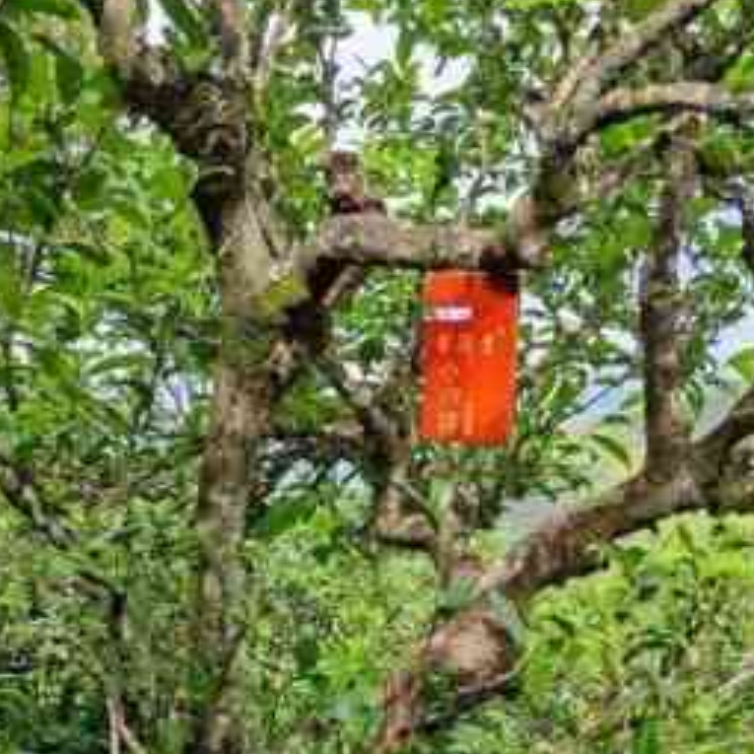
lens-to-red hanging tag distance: 2.09 metres.
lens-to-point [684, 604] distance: 2.04 metres.
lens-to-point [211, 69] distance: 2.20 metres.
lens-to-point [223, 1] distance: 2.14 metres.
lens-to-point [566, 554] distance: 2.42 metres.
